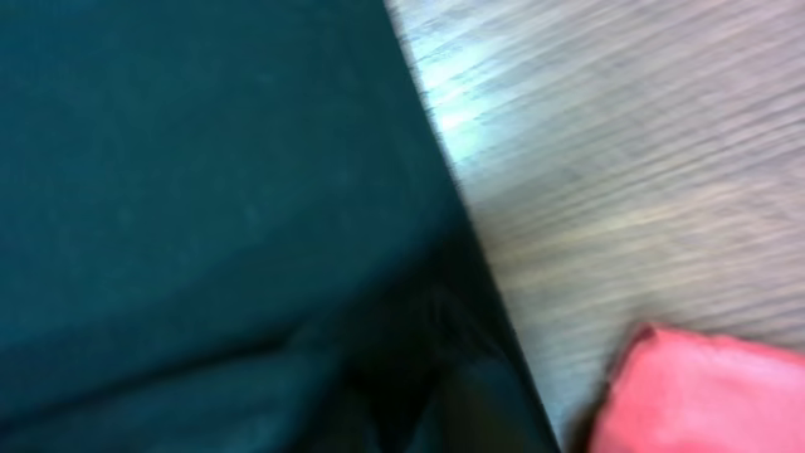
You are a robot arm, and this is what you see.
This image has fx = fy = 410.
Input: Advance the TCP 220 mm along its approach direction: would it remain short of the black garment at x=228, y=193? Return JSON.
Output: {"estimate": false}
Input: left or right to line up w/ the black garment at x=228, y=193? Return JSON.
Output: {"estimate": "left"}
